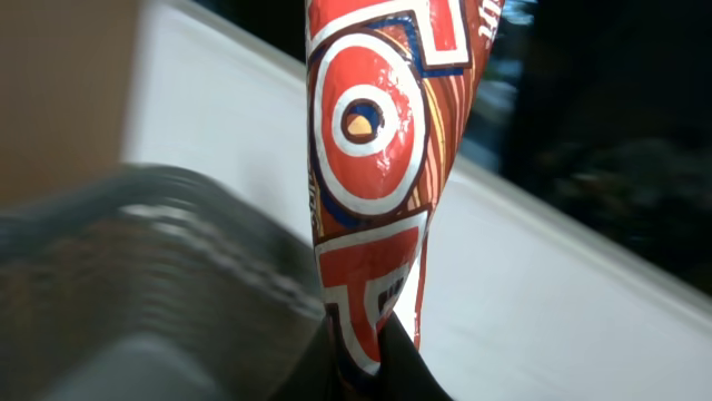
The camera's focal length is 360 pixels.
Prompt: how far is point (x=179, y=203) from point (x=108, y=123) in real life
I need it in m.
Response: 0.251 m

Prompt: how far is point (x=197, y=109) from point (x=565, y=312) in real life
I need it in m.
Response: 0.600 m

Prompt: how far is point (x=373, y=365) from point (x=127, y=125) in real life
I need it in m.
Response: 0.625 m

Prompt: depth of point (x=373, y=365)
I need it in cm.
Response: 7.3 cm

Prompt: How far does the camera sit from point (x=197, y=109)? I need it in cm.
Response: 52.7 cm

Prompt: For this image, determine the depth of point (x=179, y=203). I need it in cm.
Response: 40.4 cm

